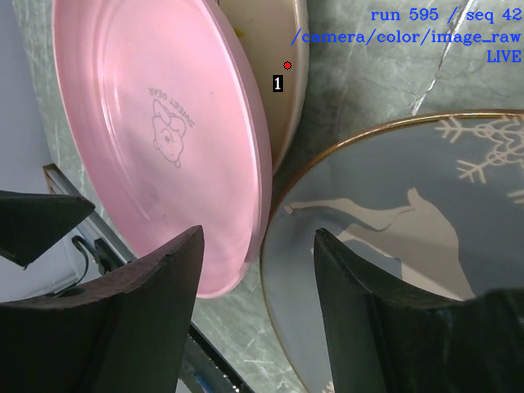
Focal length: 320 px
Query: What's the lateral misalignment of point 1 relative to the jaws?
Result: 0.5in right
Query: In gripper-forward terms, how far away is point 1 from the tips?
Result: Around 2.4in
